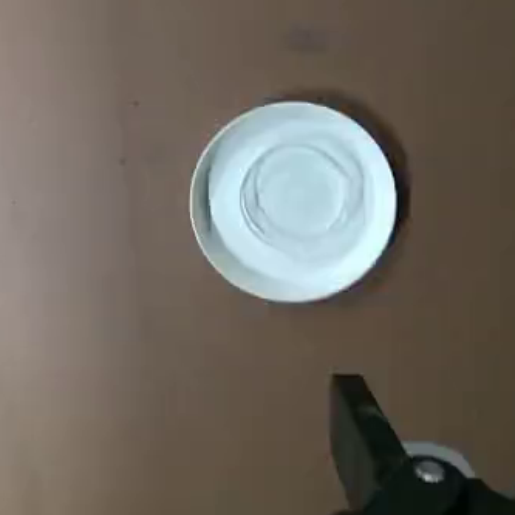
the rimmed dish @ x=294, y=200 left or right of hand = right
